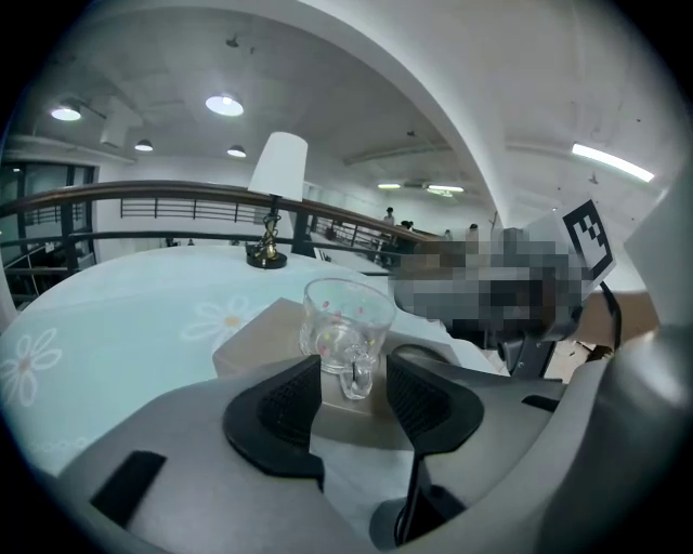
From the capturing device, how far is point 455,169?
3352 mm

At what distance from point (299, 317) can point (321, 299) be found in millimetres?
48

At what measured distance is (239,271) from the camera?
377 mm

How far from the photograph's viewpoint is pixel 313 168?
14.980 feet

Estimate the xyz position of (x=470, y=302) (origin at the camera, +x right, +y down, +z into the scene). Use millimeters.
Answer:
(70, 16, 83)

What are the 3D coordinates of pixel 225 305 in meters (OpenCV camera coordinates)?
(-0.218, 0.053, 0.244)

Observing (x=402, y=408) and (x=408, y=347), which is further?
(x=408, y=347)

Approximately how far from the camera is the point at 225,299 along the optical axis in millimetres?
259

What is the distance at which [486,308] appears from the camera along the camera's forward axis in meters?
0.080

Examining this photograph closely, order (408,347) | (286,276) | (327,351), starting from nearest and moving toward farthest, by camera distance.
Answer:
(327,351) < (408,347) < (286,276)

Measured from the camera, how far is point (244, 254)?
490 millimetres

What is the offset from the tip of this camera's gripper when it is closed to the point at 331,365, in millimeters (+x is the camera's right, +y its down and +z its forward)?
(-23, 16, 7)

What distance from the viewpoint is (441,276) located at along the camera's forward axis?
9.1 cm

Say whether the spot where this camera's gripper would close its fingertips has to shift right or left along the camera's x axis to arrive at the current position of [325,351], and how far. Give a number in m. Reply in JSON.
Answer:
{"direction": "left", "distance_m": 0.027}

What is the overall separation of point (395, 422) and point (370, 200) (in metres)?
6.330

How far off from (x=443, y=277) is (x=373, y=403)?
0.102m

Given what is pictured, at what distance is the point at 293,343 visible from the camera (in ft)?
0.454

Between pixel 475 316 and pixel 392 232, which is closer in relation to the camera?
pixel 475 316

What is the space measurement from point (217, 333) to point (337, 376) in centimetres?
18.8

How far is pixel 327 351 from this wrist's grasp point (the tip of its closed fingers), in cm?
2.7

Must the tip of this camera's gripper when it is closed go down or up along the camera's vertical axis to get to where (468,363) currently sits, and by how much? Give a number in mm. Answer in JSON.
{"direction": "down", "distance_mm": 122}

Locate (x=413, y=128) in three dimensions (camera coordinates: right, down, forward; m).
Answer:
(1.236, -2.951, 2.506)

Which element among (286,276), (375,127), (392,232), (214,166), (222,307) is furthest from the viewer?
(214,166)

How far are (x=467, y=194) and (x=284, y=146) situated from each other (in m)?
5.949

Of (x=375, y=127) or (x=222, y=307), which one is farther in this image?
(x=375, y=127)

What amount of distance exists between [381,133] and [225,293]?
4.371 meters

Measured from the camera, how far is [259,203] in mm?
652
